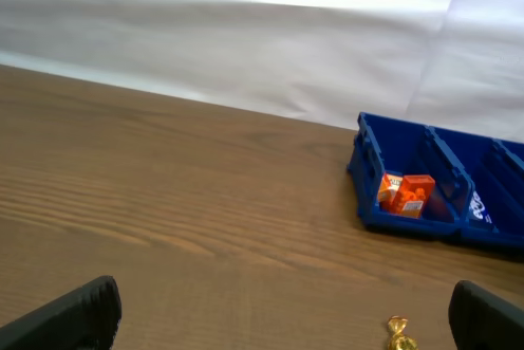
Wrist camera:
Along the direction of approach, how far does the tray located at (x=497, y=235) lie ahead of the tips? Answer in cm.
25.2 cm
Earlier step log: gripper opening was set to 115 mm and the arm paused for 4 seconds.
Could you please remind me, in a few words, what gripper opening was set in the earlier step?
115 mm
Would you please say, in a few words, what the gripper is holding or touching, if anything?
Nothing, it's empty
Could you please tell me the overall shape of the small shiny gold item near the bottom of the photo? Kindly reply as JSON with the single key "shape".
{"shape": "pinched in the middle with wider ends, like a twist-wrapped sweet"}
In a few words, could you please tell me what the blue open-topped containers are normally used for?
Storing and sorting small items
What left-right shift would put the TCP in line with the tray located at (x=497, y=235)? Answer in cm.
22.8 cm right
